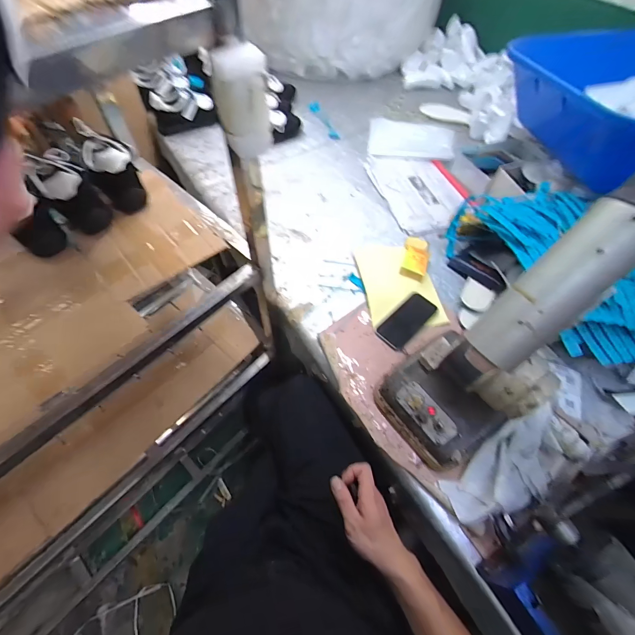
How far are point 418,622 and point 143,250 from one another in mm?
695

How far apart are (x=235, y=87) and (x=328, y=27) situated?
109.2 cm

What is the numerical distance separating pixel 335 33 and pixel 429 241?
0.860 m

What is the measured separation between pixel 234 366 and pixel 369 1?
1205 millimetres

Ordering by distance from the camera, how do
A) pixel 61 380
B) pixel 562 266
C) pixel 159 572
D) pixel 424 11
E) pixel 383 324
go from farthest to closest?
1. pixel 424 11
2. pixel 159 572
3. pixel 383 324
4. pixel 61 380
5. pixel 562 266

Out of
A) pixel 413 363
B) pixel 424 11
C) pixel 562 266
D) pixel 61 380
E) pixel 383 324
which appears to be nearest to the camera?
pixel 562 266

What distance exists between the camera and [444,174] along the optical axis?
0.974m

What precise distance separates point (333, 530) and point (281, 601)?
115 millimetres

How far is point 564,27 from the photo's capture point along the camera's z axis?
1.016 m

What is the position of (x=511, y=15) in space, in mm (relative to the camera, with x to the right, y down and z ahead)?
(687, -1071, 1163)

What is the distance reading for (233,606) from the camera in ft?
1.502

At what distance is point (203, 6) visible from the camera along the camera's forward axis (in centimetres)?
28.8

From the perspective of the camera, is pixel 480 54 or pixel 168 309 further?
pixel 480 54

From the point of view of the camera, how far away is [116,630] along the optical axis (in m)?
0.971

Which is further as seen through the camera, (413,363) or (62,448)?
(62,448)

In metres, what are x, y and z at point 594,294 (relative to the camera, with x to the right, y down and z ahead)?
(0.231, -0.019, 0.274)

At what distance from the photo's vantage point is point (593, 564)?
365mm

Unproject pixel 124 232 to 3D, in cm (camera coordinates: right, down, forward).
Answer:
(-37.0, -16.4, 62.9)

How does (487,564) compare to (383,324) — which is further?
(383,324)

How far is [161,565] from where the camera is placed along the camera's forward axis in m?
1.045

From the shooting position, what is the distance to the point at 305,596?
1.519 ft

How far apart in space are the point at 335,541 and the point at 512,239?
644 mm

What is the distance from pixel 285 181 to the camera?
40.11 inches
